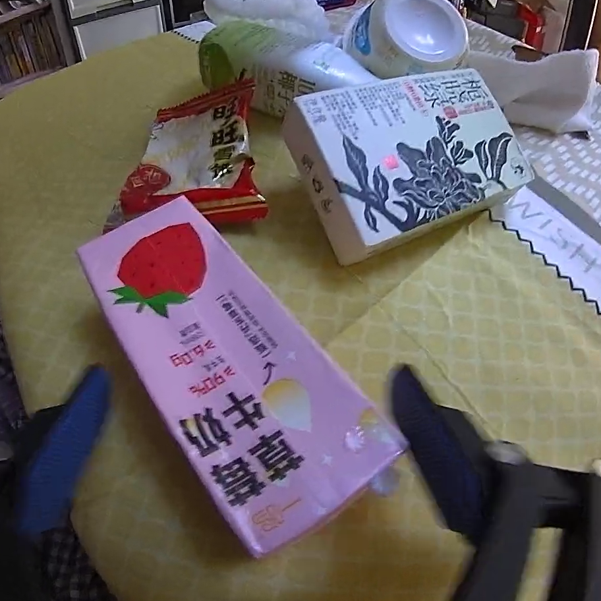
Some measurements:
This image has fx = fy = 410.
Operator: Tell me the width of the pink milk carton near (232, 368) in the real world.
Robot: 2.0 inches.
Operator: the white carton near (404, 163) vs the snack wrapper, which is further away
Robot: The snack wrapper.
